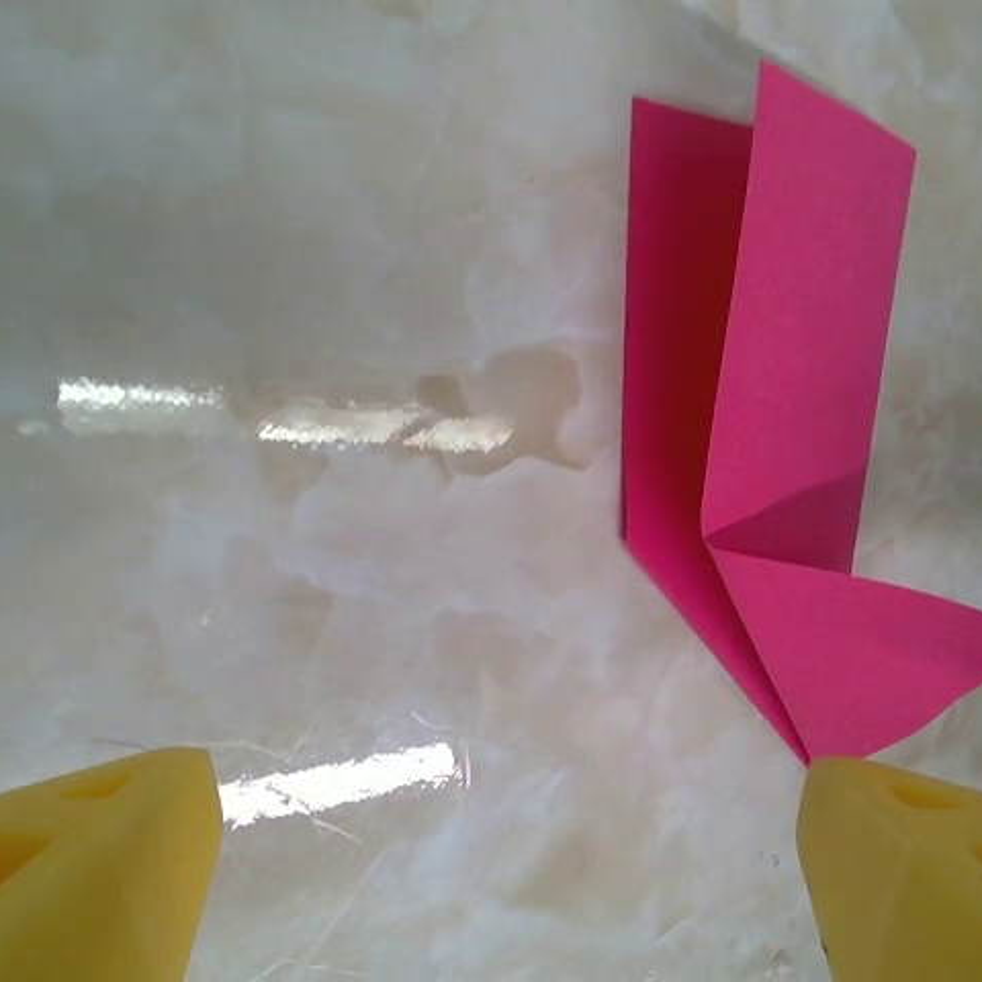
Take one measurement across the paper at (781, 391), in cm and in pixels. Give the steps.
Real span: about 17.7 cm
Edge pixels: (707, 117), (879, 747)
Span in pixels = sqrt((879 - 707)^2 + (747 - 117)^2) = 653 px
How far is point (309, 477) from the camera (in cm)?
14.7
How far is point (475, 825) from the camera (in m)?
0.182
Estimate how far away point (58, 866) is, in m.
0.064
